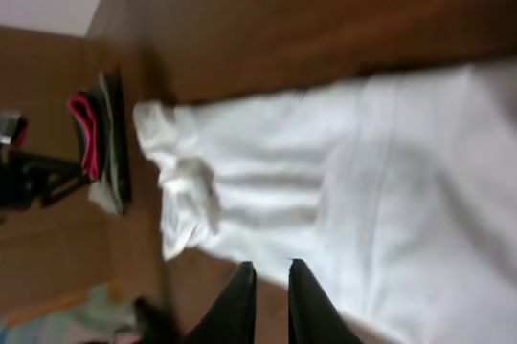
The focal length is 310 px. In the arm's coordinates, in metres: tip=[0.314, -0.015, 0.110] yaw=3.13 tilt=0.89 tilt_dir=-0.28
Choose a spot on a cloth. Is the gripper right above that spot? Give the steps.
Cloth: pixel (400, 192)
Where the gripper would land: (440, 205)
Error right in the picture ≈ -0.024 m
Error up in the picture ≈ 0.002 m
Picture right, in the arm's axes = (cos(yaw), sin(yaw)) = (cos(3.13), sin(3.13)) = (-1.000, 0.012)
Picture up, in the arm's axes = (-sin(yaw), cos(yaw)) = (-0.012, -1.000)
Move = error right * picture right + error up * picture up = -0.024 * (-1.000, 0.012) + 0.002 * (-0.012, -1.000) = (0.024, -0.002) m
New position = tip + move = (0.314, -0.015) + (0.024, -0.002) = (0.338, -0.017) m
Length of the move = sqrt(0.024^2 + (-0.002)^2) = 0.024 m
Lined up (within 0.02 m)? 0.024 >= 0.02, so no
